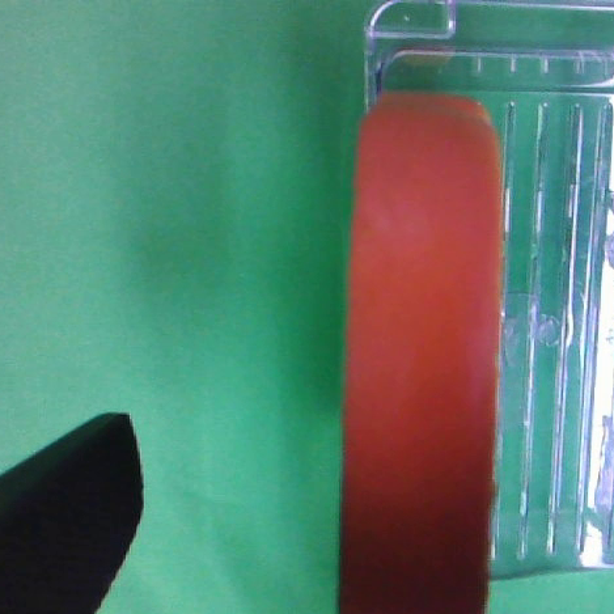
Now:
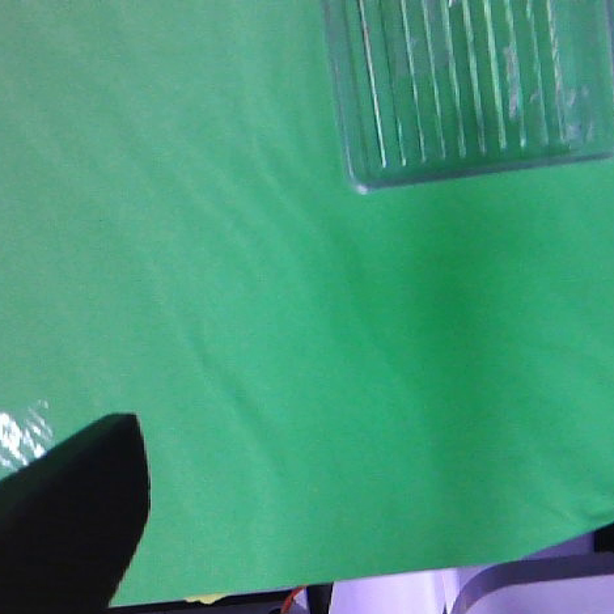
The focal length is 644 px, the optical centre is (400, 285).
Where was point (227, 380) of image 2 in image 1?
out of view
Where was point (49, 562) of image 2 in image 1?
on the gripper
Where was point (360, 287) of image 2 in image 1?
out of view
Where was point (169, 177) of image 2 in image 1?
hidden
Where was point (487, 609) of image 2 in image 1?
out of view
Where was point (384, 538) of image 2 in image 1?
out of view
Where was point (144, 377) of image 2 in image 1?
out of view
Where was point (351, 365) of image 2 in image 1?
out of view
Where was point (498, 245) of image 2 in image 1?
out of view
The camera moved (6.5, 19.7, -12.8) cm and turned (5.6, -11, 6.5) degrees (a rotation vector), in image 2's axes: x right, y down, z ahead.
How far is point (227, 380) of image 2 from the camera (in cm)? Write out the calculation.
Match in image 1: out of view, so can't triangulate
Estimated depth ≈ 35.8 cm
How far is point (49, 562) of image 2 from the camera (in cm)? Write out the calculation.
Match in image 1: it moves with the camera, so can't triangulate
Estimated depth ≈ 8.9 cm
